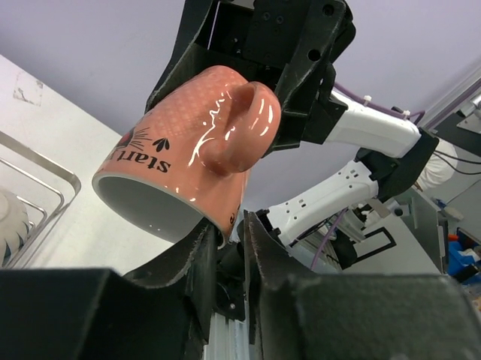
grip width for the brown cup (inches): 2.3
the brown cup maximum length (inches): 4.1
